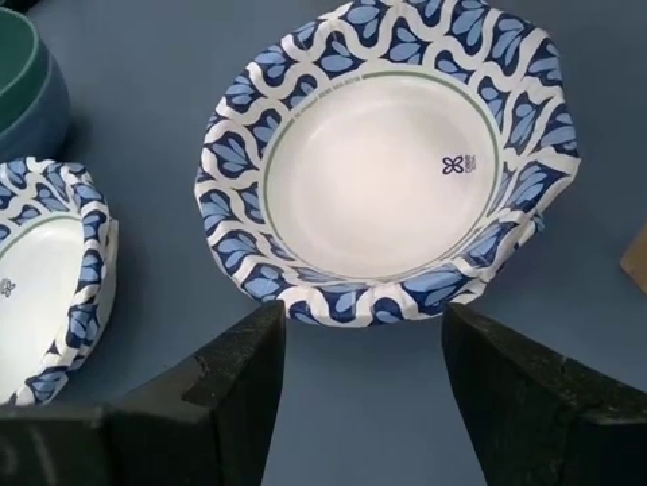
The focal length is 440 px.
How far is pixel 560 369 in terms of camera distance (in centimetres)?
6.9

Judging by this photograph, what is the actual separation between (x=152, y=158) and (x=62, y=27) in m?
0.27

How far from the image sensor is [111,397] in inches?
10.30

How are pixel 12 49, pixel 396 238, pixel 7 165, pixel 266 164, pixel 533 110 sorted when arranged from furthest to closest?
1. pixel 12 49
2. pixel 7 165
3. pixel 266 164
4. pixel 396 238
5. pixel 533 110

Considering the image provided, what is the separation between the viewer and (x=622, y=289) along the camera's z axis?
194 mm

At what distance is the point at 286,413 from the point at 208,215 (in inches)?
4.27

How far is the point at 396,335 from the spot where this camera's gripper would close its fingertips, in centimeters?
11.7

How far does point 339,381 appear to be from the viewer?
22.0 centimetres

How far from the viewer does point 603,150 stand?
0.731ft

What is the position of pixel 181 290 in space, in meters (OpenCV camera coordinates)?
(-0.090, 0.030, 0.277)

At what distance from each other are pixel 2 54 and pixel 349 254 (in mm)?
349

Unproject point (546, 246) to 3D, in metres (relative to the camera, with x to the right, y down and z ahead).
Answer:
(0.110, 0.002, 0.213)

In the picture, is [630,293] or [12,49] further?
[12,49]

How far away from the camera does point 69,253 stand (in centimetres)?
31.1

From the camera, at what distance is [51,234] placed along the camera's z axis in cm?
32.2

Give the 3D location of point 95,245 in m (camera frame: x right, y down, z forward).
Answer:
(-0.128, 0.001, 0.245)

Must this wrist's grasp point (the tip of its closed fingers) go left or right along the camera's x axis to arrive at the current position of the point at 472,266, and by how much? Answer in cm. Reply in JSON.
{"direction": "right", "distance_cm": 4.4}

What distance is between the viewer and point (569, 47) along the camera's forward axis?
25.5 centimetres

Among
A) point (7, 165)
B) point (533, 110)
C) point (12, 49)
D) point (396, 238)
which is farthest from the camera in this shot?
point (12, 49)

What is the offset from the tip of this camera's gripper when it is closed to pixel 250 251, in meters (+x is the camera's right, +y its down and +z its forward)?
(-0.047, -0.015, 0.100)

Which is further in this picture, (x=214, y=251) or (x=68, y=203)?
(x=68, y=203)

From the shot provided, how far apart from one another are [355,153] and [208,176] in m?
0.09

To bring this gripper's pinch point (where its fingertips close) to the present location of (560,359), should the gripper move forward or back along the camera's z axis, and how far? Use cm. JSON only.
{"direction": "back", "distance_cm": 3.7}

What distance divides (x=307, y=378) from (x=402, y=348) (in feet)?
0.17

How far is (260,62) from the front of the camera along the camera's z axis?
25.8 centimetres

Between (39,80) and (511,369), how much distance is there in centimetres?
37.2

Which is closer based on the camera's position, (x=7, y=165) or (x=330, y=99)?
(x=330, y=99)
